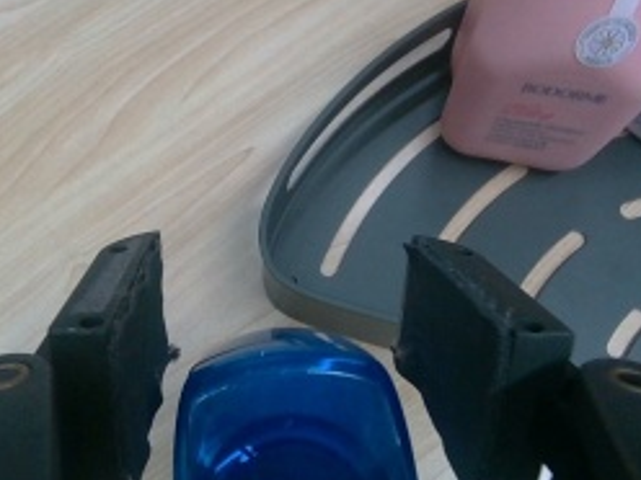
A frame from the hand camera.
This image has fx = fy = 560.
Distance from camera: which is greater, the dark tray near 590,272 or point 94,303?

the dark tray near 590,272

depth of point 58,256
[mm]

252 mm

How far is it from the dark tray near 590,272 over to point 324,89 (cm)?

15.0 cm

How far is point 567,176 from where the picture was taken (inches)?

11.0 in

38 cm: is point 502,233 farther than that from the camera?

no

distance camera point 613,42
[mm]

200 mm

